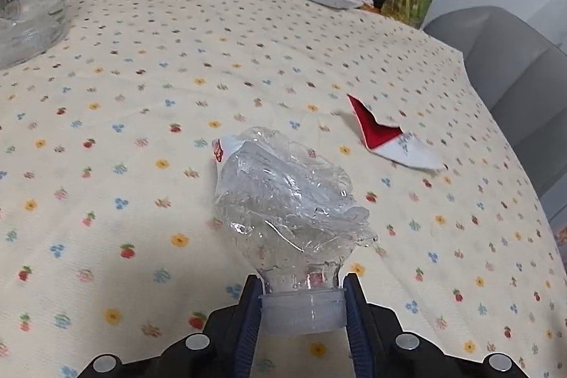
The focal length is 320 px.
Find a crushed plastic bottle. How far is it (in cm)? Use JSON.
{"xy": [287, 207], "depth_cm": 10.2}
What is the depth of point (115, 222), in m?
0.134
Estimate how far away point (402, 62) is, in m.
0.367
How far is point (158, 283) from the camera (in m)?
0.124
